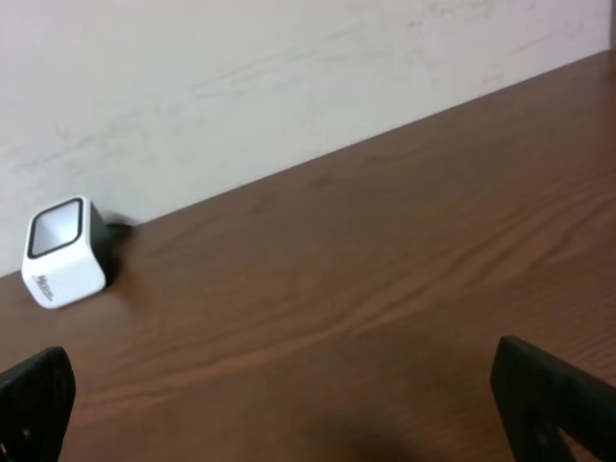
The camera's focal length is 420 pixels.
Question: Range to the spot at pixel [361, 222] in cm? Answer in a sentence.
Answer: The estimated depth of the spot at pixel [361, 222] from the camera is 44 cm.

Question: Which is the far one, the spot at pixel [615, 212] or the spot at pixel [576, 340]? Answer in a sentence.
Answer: Of the two, the spot at pixel [615, 212] and the spot at pixel [576, 340], the farther is the spot at pixel [615, 212].

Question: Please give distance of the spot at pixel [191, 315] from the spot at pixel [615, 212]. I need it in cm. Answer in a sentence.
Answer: Between the spot at pixel [191, 315] and the spot at pixel [615, 212], the distance is 37 cm.

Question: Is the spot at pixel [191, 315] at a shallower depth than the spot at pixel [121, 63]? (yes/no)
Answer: yes

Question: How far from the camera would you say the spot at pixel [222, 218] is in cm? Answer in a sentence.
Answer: From where the picture was taken, the spot at pixel [222, 218] is about 54 cm away.

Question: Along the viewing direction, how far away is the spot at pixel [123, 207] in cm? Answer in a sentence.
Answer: As far as I can tell, the spot at pixel [123, 207] is 59 cm from the camera.

